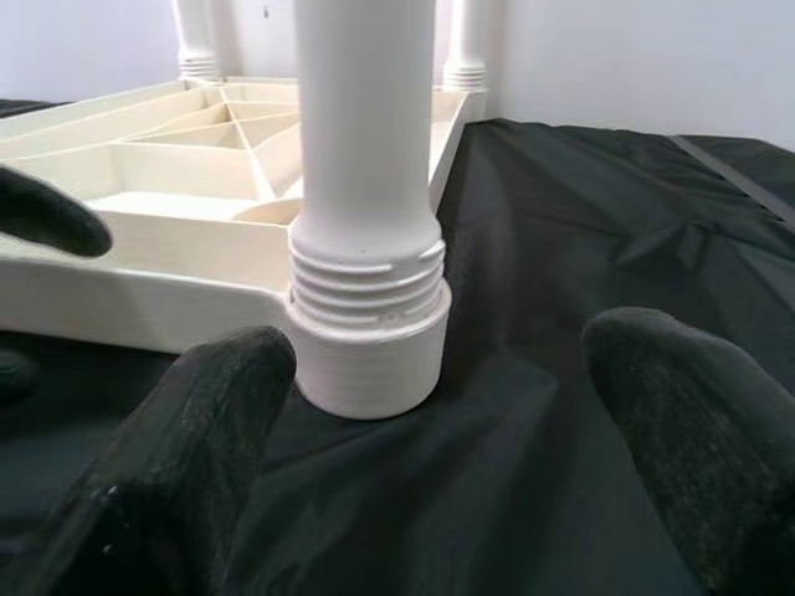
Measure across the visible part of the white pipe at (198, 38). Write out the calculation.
Physical size: about 4.0 cm
Endpoints: (178, 41), (213, 37)
Size in the image = sqrt((213 - 178)^2 + (41 - 37)^2) = 35 px
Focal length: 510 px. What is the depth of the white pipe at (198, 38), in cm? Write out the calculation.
Distance = focal length * physical size / size in the image = 510 * 4.0 / 35 = 58.3 cm
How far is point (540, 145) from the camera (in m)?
0.500
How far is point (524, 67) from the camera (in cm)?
56.1
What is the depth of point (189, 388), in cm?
6.9
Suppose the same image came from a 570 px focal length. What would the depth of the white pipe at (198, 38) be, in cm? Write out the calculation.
Distance = focal length * physical size / size in the image = 570 * 4.0 / 35 = 65.1 cm
